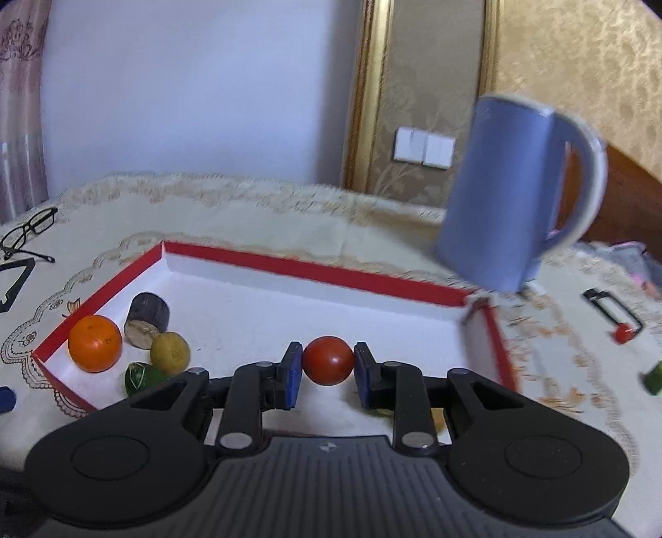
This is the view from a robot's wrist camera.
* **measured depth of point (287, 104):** 806 millimeters
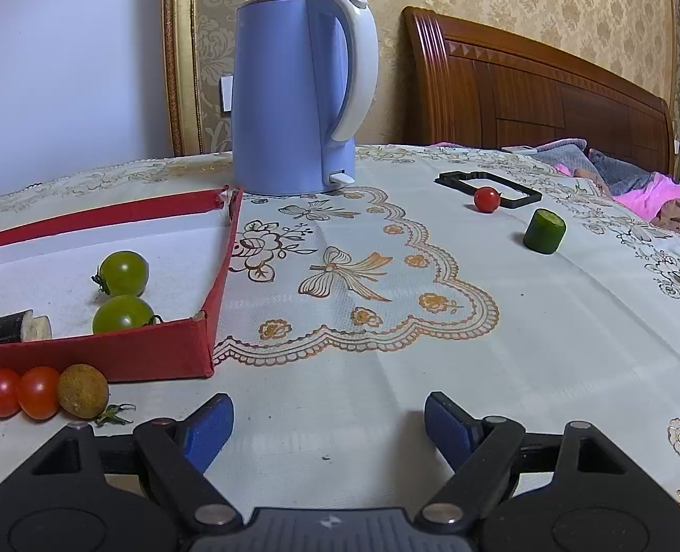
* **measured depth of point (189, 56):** 746 millimeters
